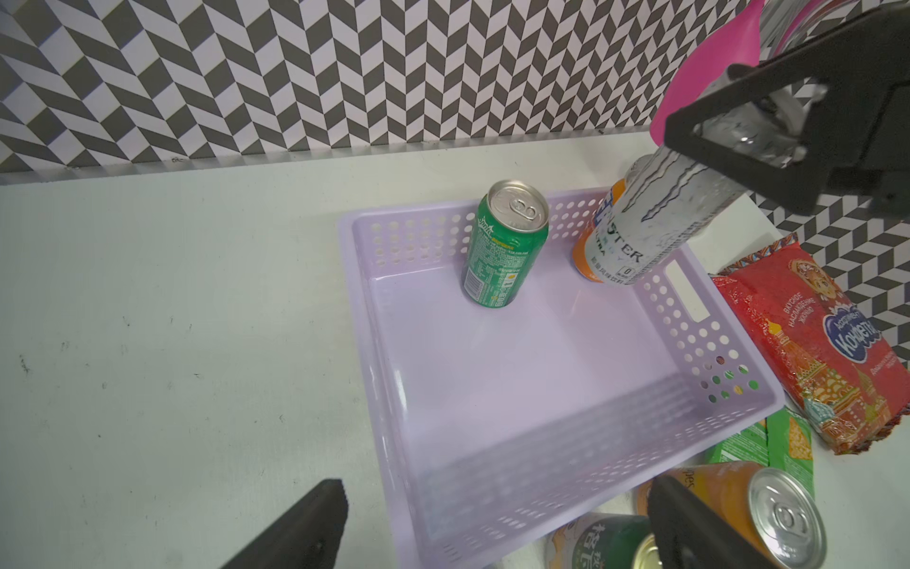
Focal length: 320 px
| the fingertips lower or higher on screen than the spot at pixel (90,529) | higher |
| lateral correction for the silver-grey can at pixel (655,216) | right |
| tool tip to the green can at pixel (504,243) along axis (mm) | 194 |
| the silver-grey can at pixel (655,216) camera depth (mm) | 221 |
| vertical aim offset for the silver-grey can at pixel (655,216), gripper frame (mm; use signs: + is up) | +39 |
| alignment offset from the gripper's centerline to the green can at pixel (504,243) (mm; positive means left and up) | (-20, +10) |
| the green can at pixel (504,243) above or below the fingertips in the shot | above |
